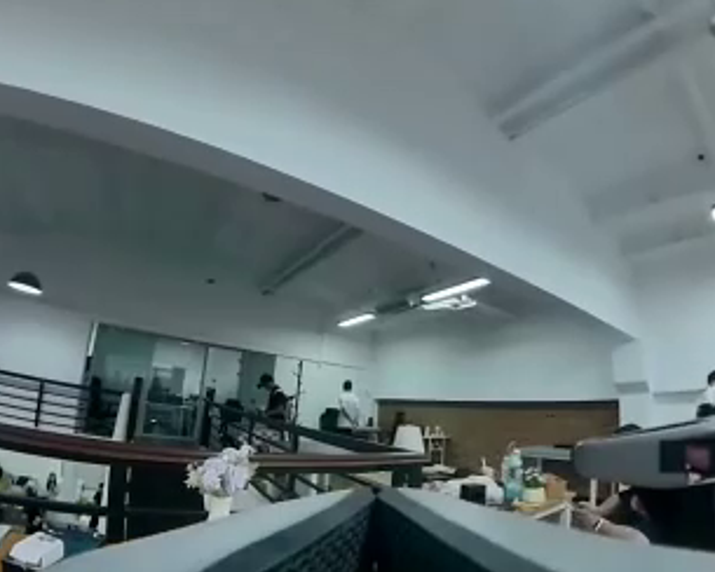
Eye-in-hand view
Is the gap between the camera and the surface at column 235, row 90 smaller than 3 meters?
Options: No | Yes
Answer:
Yes
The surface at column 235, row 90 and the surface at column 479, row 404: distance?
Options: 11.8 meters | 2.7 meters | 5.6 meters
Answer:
5.6 meters
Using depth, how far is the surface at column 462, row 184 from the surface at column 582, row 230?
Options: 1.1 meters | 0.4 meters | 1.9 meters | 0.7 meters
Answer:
1.9 meters
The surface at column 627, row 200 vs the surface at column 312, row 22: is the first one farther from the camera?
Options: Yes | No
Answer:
Yes
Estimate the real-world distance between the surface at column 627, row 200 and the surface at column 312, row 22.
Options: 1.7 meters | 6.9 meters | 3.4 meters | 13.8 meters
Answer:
3.4 meters
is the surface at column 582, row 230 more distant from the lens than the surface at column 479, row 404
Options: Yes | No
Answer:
No
